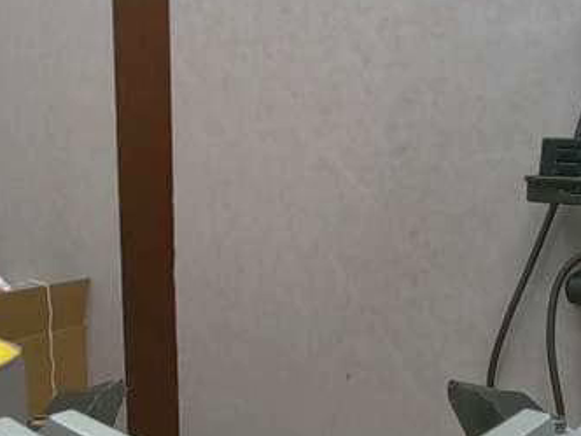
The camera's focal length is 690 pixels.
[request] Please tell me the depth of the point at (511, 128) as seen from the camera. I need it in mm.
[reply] 1162
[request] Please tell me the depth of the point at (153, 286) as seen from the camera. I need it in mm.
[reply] 432
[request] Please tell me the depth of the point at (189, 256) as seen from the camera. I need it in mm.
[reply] 1637
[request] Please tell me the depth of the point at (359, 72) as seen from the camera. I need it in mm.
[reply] 1321
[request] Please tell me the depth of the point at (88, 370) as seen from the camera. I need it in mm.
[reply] 1958
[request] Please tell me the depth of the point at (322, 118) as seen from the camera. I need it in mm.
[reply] 1380
